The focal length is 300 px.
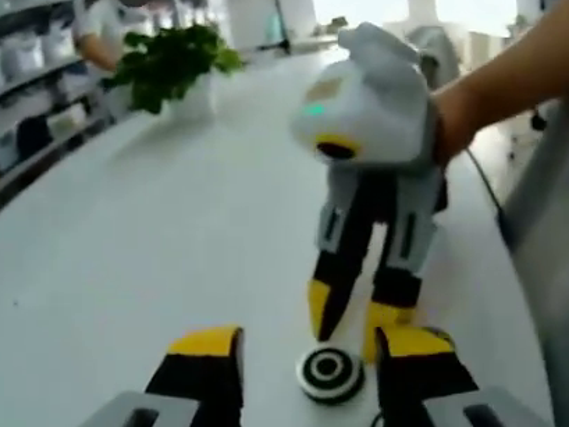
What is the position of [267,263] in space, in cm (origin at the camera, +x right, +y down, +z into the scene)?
(-1.6, 4.9, 28.4)

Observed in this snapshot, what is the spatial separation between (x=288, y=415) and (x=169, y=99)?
72.2cm

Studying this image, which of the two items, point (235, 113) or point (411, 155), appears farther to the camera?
point (235, 113)

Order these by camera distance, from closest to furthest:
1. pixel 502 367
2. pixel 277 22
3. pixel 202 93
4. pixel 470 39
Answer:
1. pixel 502 367
2. pixel 202 93
3. pixel 277 22
4. pixel 470 39

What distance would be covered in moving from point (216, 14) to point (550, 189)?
460.9 cm

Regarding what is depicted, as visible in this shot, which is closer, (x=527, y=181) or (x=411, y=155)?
(x=411, y=155)

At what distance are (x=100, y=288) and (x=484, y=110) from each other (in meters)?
0.433

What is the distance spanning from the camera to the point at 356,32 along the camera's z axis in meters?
0.126

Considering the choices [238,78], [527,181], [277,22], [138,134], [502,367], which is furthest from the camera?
[277,22]

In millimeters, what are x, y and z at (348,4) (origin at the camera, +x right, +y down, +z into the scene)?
(976, -3289, 3767)

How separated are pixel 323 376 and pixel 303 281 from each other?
102 mm

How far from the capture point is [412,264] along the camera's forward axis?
0.519 feet

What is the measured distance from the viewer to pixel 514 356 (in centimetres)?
14.5

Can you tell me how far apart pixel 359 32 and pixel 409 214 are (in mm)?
106

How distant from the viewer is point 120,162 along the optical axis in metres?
0.643

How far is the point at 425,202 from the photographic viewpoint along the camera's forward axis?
0.158m

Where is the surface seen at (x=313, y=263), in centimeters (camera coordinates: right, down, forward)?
(2.7, 4.7, 27.2)

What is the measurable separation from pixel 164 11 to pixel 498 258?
3.788 metres

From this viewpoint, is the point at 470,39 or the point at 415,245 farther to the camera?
the point at 470,39

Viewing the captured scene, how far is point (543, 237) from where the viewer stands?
20.2cm

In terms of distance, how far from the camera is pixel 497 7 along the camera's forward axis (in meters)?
2.919

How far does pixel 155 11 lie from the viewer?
256.9cm

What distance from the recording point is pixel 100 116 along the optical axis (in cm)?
203.3
